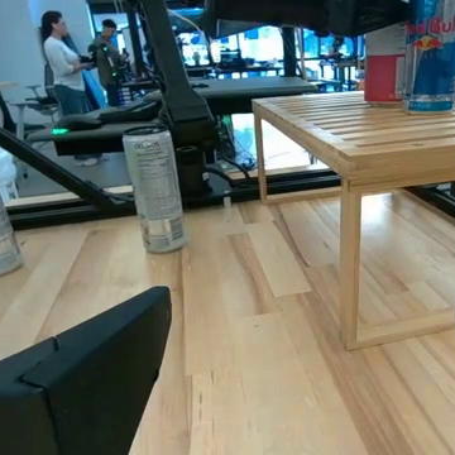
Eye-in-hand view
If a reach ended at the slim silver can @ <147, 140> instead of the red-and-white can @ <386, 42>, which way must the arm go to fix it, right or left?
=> right
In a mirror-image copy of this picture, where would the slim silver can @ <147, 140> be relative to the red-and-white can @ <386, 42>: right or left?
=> right
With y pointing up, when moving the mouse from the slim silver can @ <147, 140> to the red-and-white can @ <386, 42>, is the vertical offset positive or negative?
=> positive
